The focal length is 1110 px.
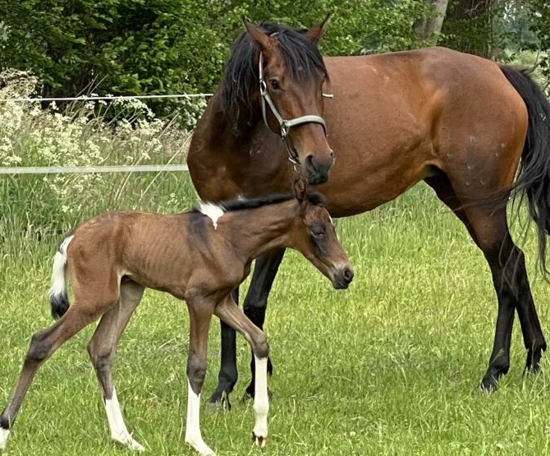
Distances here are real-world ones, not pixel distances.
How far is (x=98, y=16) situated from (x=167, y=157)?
499 centimetres

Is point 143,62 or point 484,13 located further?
point 484,13

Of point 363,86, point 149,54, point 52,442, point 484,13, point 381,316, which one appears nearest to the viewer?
point 52,442

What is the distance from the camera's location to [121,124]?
11.7 metres

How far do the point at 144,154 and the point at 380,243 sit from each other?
2.49 meters

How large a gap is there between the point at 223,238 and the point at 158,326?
2878 millimetres

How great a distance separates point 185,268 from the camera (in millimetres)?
5046

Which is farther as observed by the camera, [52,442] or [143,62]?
[143,62]

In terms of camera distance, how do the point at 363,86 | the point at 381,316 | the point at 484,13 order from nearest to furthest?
the point at 363,86
the point at 381,316
the point at 484,13

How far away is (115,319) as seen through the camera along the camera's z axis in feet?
17.2

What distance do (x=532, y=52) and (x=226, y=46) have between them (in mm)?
9150

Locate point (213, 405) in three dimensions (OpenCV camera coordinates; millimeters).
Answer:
(-325, 931, 5864)

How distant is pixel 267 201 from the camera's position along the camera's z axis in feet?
16.7

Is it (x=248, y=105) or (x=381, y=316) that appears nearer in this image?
(x=248, y=105)

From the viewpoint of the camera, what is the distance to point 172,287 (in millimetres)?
5096

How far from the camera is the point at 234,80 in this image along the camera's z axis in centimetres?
557

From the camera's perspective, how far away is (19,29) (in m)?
16.6

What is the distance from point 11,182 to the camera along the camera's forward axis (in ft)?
32.6

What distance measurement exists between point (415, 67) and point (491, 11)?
59.2ft

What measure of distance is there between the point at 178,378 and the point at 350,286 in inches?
111

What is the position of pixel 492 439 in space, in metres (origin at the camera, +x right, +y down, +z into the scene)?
(0.97, 0.94, 4.95)

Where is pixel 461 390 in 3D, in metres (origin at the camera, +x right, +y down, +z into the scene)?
(1.03, 0.89, 6.11)

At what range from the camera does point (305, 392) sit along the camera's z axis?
20.1 ft
